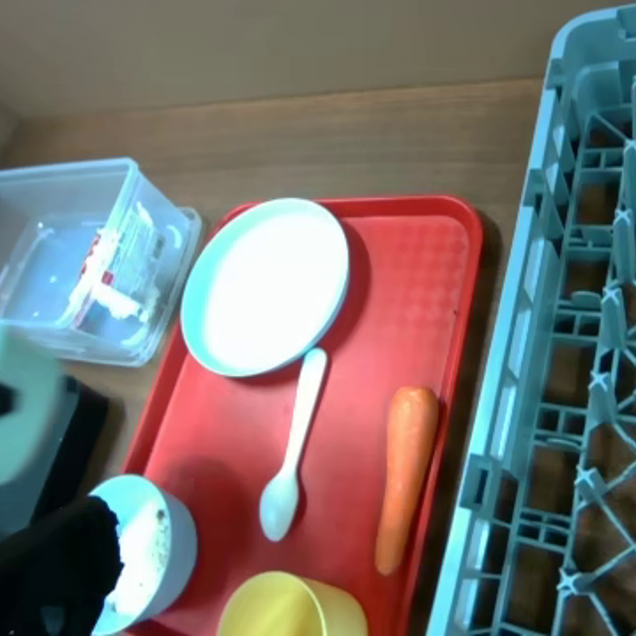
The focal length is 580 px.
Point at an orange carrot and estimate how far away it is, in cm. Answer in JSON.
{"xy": [414, 408], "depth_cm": 41.0}
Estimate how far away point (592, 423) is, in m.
0.38
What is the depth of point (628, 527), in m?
0.35
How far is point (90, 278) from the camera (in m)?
0.52
